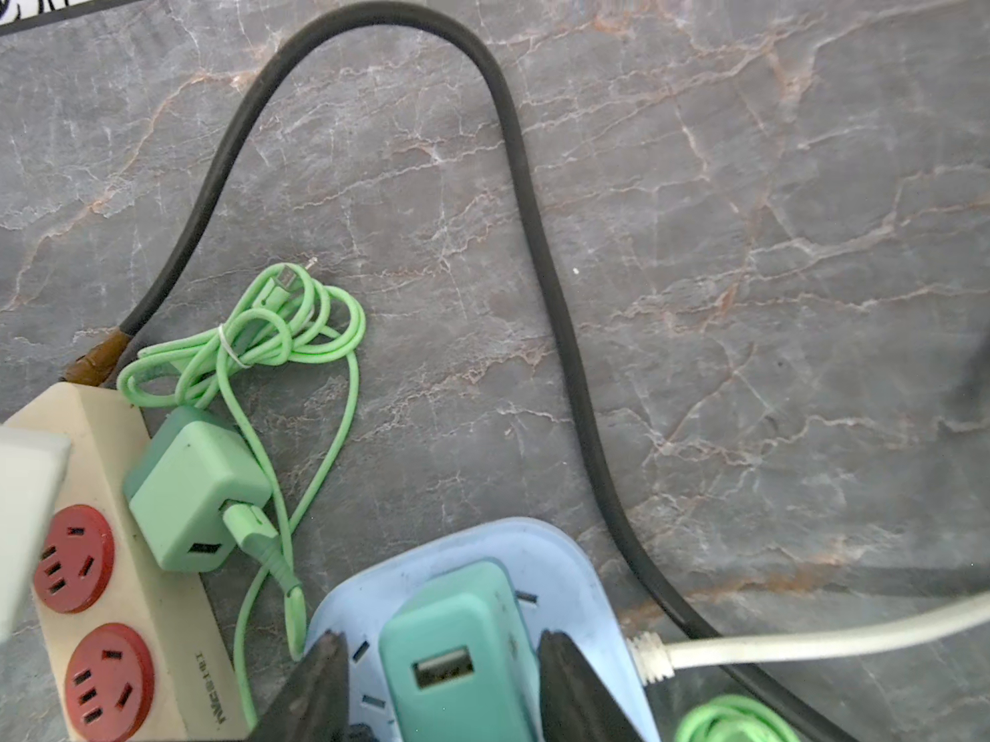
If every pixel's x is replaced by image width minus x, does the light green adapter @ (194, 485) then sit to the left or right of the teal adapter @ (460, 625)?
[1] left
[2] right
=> 2
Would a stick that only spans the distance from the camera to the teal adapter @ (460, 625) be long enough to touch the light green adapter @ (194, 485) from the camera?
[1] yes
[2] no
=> 2
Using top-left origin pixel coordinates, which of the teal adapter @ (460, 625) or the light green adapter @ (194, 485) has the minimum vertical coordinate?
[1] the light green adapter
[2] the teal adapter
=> 1
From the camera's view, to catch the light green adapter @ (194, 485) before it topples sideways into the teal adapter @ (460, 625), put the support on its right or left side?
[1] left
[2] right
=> 2
